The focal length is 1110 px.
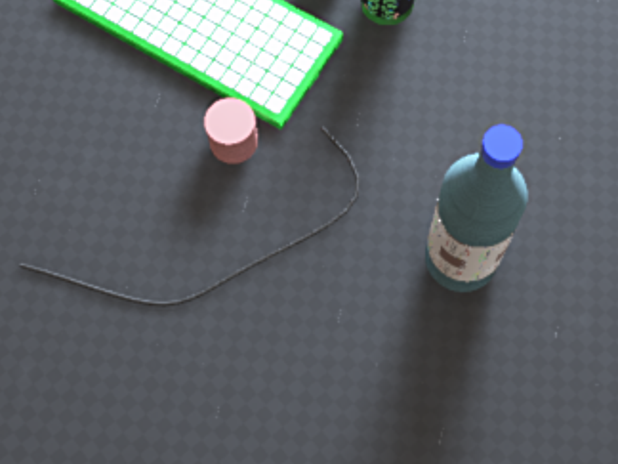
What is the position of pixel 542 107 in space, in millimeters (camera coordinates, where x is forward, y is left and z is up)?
(1197, -255, 135)

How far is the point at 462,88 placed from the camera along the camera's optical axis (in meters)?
1.206

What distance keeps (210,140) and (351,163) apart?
15.1 cm

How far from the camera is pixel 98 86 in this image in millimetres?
1215

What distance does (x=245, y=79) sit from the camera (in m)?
1.195

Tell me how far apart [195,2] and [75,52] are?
0.143 meters

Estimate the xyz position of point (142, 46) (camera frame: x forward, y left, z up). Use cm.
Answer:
(121.4, 18.2, 20.2)

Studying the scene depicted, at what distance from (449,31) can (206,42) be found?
27.0cm

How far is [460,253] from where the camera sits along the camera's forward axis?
101.9cm

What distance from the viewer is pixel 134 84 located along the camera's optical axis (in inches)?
47.81

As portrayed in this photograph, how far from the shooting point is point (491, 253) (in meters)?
1.013

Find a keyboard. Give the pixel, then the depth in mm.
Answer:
[199,20], 1219 mm

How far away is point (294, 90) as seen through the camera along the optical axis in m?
1.193

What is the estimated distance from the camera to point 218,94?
120.7cm
